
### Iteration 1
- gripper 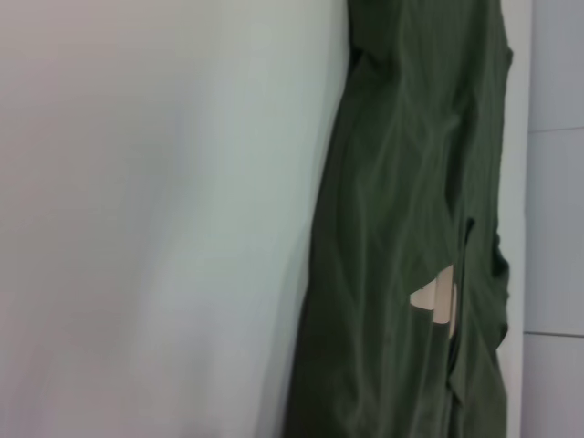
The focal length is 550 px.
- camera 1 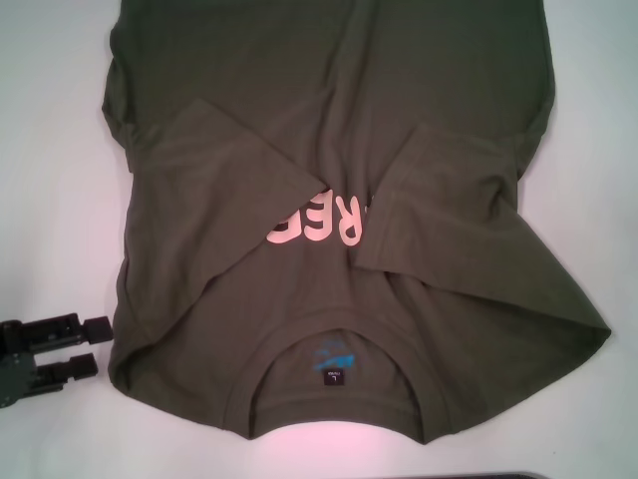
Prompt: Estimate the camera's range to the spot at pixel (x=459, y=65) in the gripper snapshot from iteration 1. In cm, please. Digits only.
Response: 47.8

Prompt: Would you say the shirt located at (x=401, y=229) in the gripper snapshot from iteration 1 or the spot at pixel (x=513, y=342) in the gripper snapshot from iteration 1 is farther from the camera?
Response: spot at pixel (x=513, y=342) in the gripper snapshot from iteration 1


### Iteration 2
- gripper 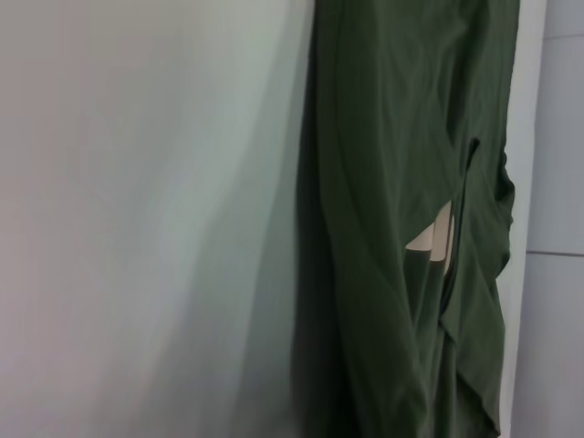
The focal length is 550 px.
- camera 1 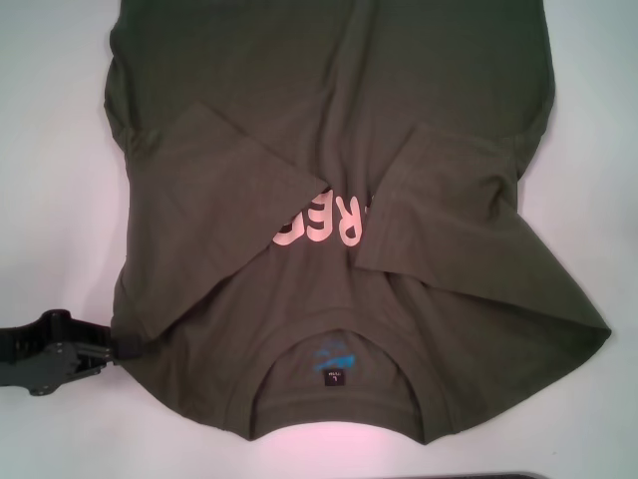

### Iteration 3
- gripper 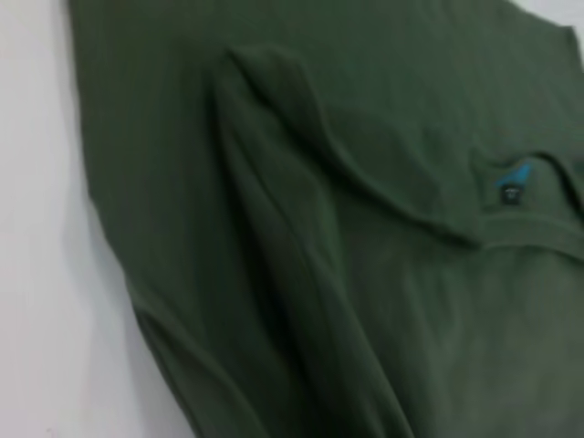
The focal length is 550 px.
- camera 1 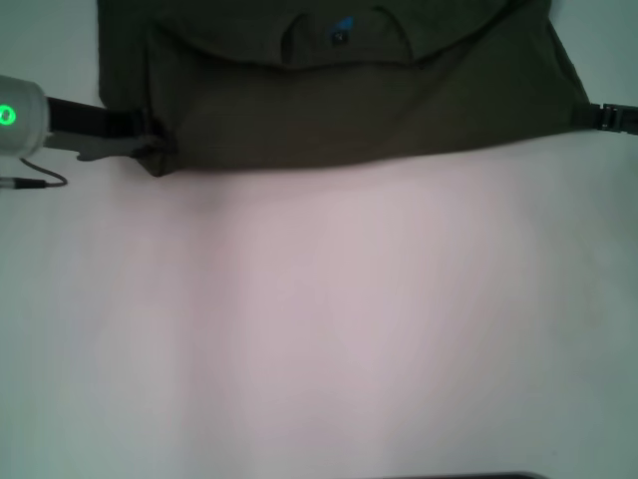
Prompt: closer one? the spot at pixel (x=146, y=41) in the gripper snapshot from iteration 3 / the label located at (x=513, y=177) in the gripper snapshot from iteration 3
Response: spot at pixel (x=146, y=41) in the gripper snapshot from iteration 3

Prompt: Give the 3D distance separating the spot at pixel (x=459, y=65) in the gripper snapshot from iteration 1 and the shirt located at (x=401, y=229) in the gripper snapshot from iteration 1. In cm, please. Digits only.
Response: 24.6

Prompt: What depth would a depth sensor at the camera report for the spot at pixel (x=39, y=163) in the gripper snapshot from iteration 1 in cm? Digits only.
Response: 11.8

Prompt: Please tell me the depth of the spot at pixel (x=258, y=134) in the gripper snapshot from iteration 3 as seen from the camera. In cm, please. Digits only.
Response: 25.8

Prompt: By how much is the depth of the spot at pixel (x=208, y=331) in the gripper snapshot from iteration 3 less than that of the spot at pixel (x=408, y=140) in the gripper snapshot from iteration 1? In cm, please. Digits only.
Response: 10.8

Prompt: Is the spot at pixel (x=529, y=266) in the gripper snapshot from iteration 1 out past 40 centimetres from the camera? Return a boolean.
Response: True

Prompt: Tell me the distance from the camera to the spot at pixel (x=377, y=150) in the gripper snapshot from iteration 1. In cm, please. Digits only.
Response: 25.8

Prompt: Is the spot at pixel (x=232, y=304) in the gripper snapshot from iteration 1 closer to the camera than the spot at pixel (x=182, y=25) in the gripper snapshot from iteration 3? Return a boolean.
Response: True

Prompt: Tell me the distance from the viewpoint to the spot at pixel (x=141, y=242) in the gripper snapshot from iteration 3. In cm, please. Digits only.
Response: 21.1

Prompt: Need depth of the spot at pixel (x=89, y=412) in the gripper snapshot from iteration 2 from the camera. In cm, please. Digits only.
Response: 12.5

